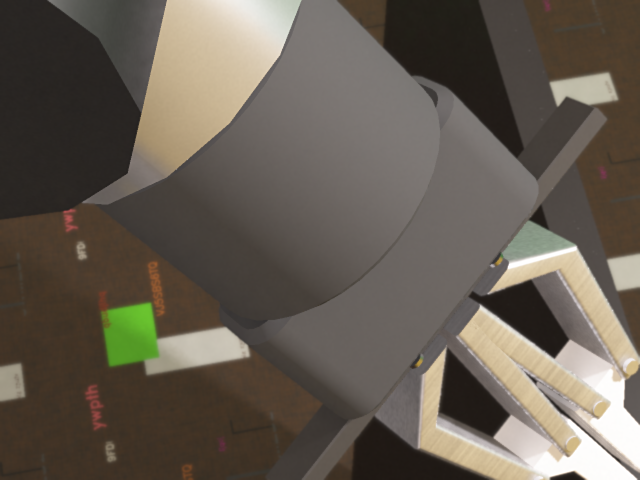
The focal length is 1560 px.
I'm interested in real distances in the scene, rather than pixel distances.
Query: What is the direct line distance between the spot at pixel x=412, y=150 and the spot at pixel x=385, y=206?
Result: Estimated: 15 millimetres.
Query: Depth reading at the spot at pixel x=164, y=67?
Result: 318 millimetres or so.
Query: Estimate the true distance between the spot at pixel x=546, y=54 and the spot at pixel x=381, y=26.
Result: ~217 millimetres
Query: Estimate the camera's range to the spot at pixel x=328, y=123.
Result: Looks like 346 millimetres.
